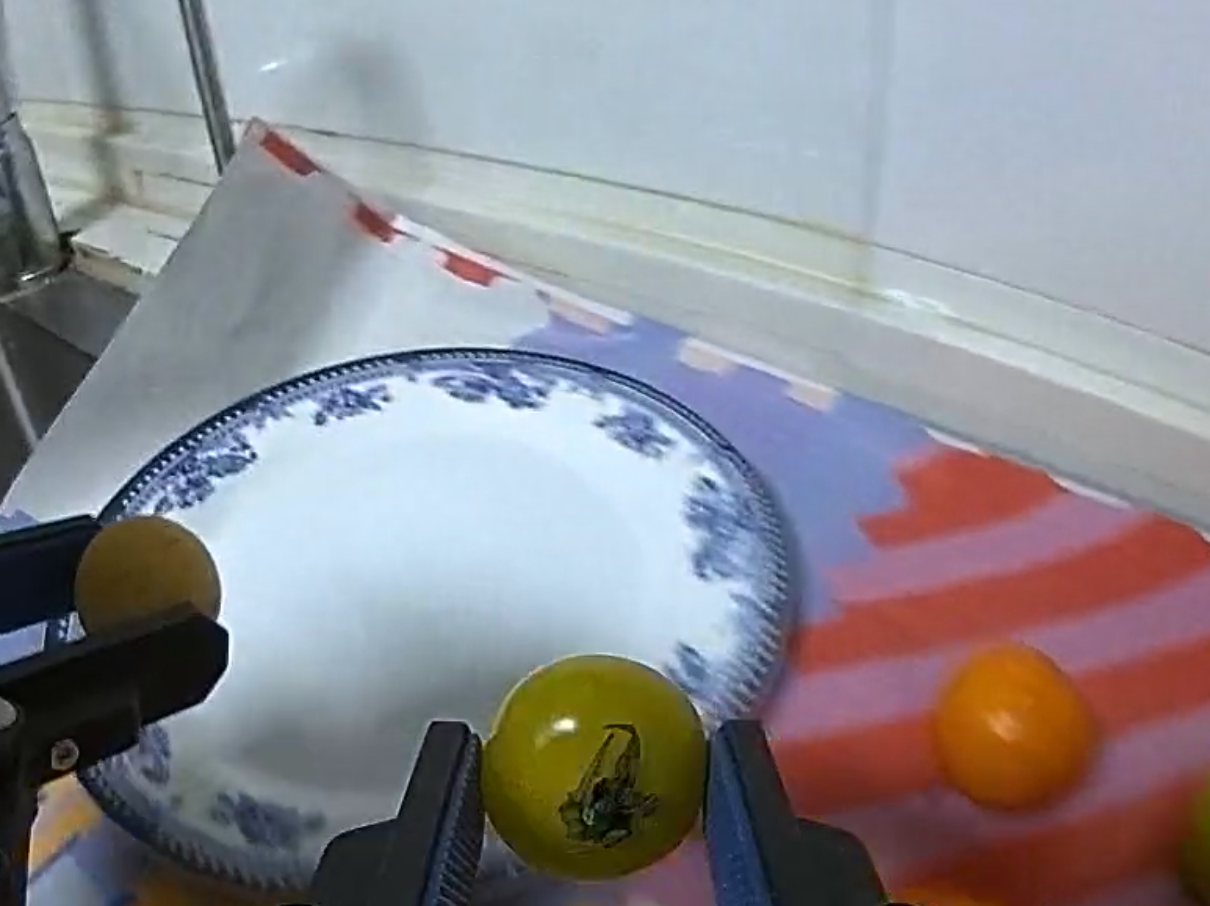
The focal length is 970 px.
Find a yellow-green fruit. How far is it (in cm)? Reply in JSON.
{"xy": [598, 751], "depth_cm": 11.1}
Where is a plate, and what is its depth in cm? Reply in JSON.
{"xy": [417, 524], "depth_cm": 30.0}
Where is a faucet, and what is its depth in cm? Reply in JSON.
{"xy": [8, 201], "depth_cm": 49.4}
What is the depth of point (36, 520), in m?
0.341
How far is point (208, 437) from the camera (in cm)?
32.6
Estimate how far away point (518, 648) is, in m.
0.259
